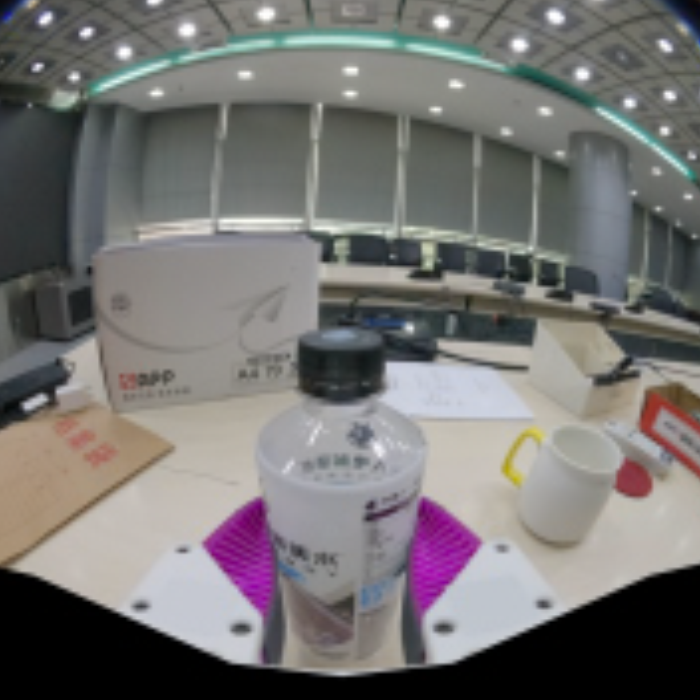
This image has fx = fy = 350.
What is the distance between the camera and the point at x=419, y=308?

The point at x=419, y=308 has a depth from the camera of 188 cm.

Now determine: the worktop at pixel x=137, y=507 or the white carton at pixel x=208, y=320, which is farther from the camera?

As for the worktop at pixel x=137, y=507 and the white carton at pixel x=208, y=320, the farther away is the white carton.

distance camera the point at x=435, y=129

From the viewpoint of this photo, the point at x=435, y=129 is 473 cm away.

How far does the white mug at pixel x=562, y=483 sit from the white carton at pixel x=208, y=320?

The white carton at pixel x=208, y=320 and the white mug at pixel x=562, y=483 sit about 43 cm from each other.

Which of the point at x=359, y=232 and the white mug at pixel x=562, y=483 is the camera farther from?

When the point at x=359, y=232 and the white mug at pixel x=562, y=483 are compared by camera distance, the farther is the point at x=359, y=232.

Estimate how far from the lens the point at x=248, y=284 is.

The camera sees the point at x=248, y=284 at a depth of 43 cm.

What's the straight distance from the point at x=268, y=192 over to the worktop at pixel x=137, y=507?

As the crow flies, the point at x=268, y=192 to the worktop at pixel x=137, y=507 is 513 cm.

